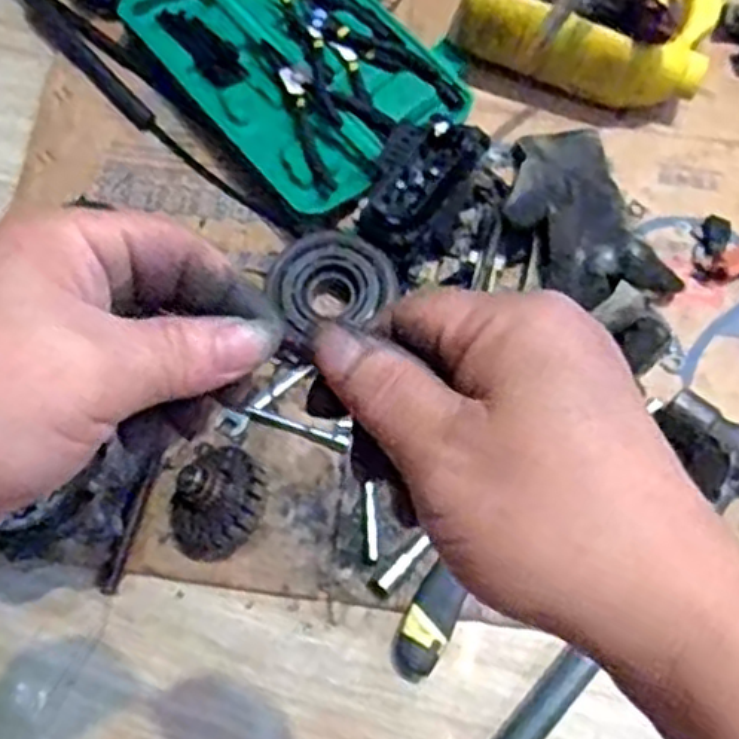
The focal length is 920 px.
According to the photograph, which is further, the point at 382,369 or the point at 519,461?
the point at 382,369

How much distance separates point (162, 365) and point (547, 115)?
0.69 metres

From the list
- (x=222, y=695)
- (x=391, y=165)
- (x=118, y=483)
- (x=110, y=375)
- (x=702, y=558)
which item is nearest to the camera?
(x=702, y=558)

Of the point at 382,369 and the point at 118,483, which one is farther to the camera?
the point at 118,483

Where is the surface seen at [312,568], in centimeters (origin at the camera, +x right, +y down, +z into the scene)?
(-4.5, 16.0, 74.2)

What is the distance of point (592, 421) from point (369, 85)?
0.71m

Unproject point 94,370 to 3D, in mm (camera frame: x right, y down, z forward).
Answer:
(-69, 0, 230)

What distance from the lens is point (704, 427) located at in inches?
28.77

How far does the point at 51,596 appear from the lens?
28.97 inches

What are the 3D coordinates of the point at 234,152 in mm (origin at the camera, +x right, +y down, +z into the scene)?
(-124, -200, 841)

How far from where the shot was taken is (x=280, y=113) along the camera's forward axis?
0.85 metres

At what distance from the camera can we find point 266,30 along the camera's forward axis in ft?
2.92

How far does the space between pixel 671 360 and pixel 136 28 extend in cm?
58.5

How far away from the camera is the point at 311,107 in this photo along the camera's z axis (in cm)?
84.2

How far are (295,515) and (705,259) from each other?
421mm

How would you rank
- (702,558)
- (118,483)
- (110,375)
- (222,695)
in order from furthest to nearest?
(222,695), (118,483), (110,375), (702,558)

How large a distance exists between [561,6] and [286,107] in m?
0.27

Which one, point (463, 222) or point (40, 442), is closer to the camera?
point (40, 442)

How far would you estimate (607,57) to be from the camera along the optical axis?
2.605 feet

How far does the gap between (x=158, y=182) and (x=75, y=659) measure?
421 mm

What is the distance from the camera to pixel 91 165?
857 mm

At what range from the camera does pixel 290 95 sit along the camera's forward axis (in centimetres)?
84.2

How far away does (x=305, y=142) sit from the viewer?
0.84 metres
